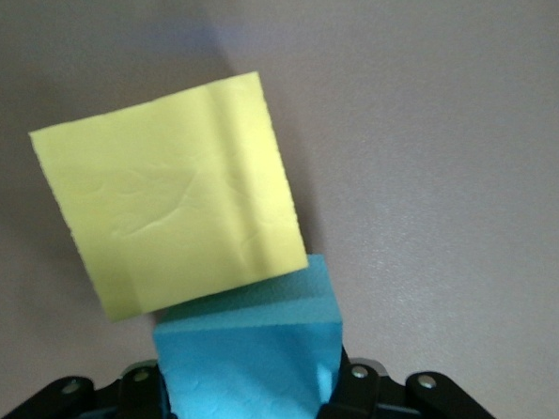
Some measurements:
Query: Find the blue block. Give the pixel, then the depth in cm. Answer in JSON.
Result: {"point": [248, 363], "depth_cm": 11.3}
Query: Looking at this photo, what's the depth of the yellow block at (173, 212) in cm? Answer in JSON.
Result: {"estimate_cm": 10.3}
